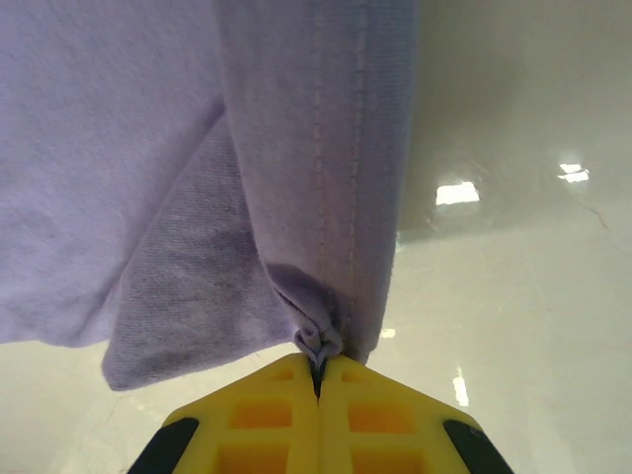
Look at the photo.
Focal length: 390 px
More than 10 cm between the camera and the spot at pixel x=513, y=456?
Yes
